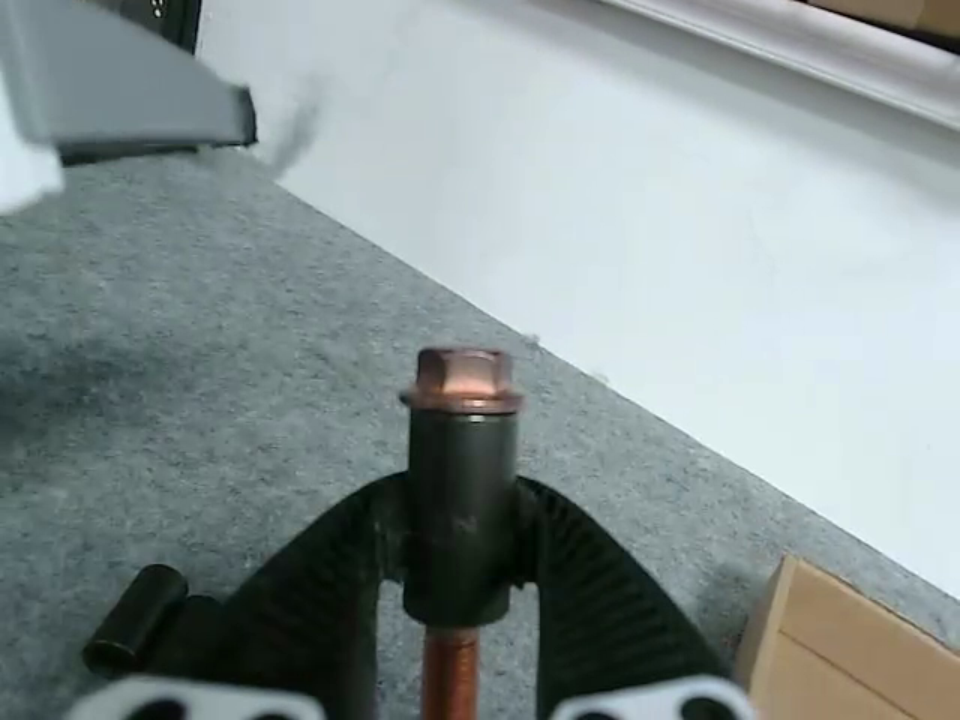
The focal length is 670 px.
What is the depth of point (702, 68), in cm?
42.5
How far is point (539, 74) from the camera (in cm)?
48.6
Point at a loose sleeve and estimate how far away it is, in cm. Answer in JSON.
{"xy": [135, 636], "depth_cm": 21.5}
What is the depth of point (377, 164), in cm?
58.5
